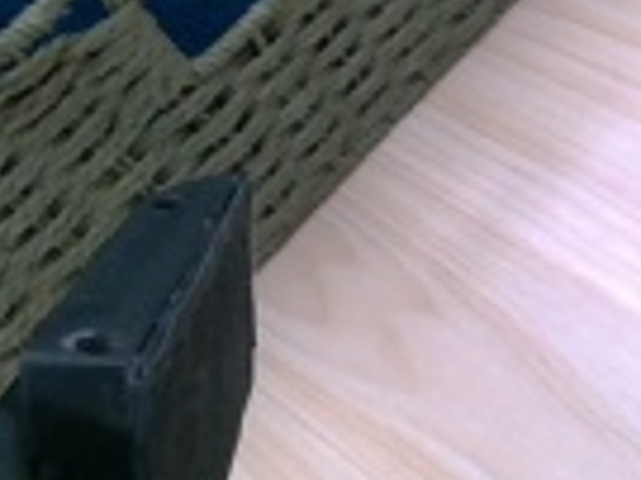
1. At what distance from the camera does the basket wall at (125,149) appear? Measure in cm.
30 cm
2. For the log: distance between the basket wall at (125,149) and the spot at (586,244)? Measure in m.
0.14 m
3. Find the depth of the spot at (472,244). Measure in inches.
12 in
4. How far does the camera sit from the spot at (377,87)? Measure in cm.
35 cm
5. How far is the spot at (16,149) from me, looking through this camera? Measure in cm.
28 cm
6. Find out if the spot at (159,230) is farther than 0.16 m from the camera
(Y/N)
N
